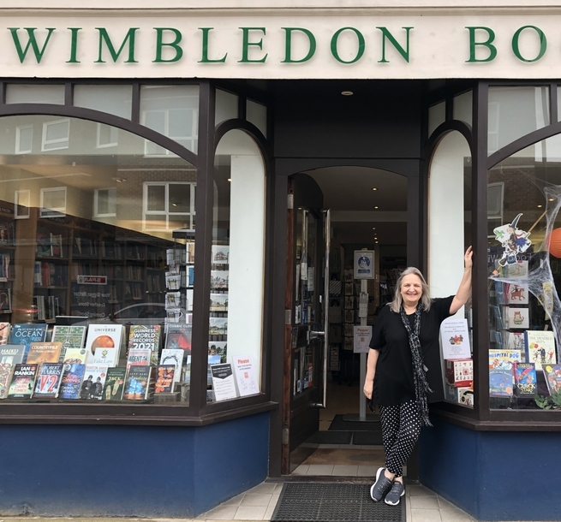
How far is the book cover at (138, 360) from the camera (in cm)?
454.7
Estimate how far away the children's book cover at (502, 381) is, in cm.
423.0
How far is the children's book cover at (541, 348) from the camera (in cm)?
439.5
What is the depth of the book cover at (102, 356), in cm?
457.4
